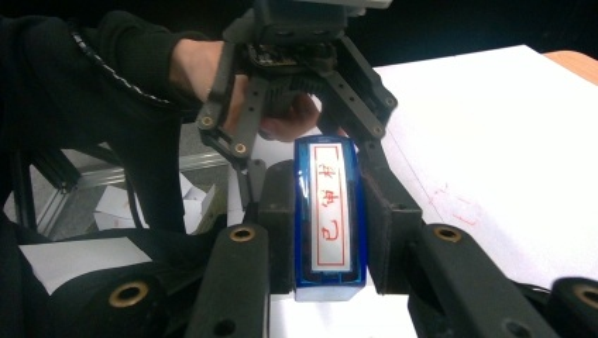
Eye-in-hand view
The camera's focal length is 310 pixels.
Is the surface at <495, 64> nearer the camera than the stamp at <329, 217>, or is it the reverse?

stamp at <329, 217>

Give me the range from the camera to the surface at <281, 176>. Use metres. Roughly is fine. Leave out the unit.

0.09

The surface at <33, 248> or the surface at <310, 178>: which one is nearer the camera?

surface at <310, 178>

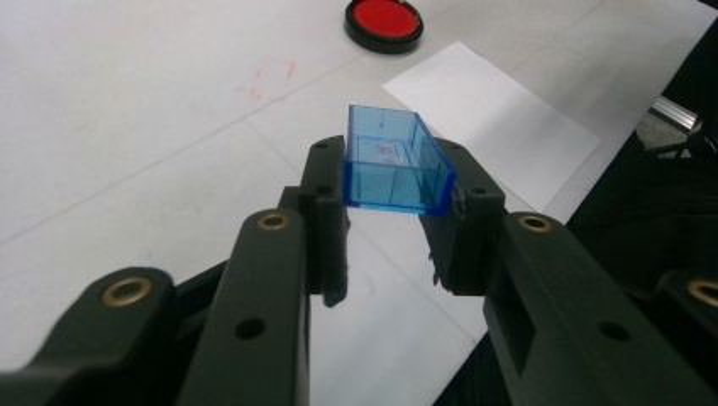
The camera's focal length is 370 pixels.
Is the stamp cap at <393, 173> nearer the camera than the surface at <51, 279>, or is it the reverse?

stamp cap at <393, 173>

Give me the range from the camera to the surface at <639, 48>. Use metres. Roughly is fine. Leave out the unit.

0.38

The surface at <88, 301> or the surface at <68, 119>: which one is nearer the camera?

surface at <88, 301>

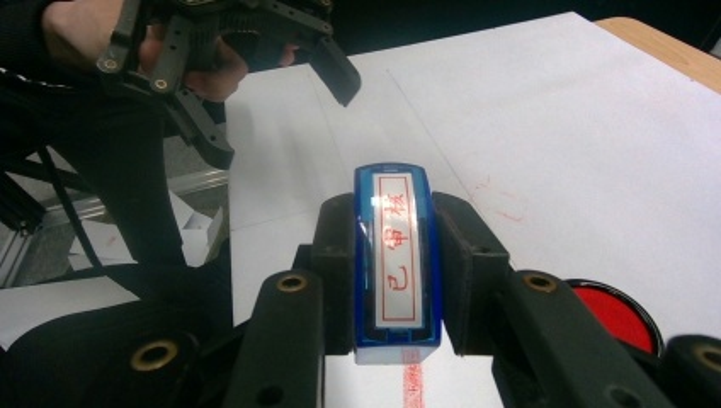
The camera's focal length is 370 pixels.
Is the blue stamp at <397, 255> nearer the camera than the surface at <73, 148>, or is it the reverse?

blue stamp at <397, 255>

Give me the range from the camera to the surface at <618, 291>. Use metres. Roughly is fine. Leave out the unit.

0.23

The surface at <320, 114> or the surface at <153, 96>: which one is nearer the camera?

surface at <153, 96>

